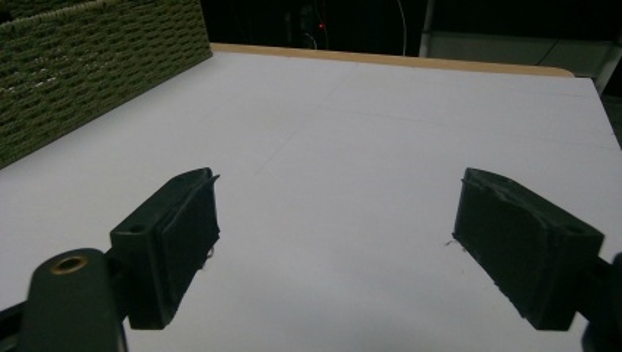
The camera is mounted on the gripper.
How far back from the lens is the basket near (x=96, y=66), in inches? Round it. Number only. 15
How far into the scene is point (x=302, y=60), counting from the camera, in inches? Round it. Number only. 19
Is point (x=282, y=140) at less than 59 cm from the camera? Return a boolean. true
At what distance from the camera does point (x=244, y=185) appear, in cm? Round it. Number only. 27
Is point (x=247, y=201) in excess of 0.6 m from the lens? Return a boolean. false
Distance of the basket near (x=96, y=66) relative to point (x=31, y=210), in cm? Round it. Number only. 20
